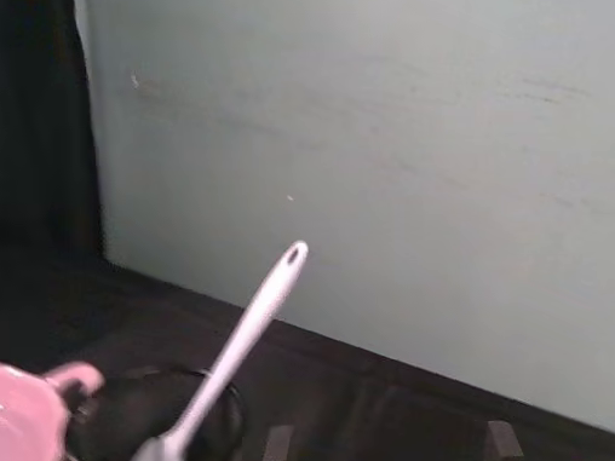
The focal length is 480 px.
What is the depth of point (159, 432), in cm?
29.3
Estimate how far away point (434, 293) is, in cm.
79.5
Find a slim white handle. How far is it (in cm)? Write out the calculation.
Pixel: (279, 283)
Endpoints: (173, 447), (304, 243)
Apparent span = √((304 − 173)² + (447 − 243)²) = 242 px
True span ≈ 14.2 cm
Distance from the camera = focal length × true span ÷ apparent span = 480 × 14.2 ÷ 242 = 28.2 cm
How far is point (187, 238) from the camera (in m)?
0.925
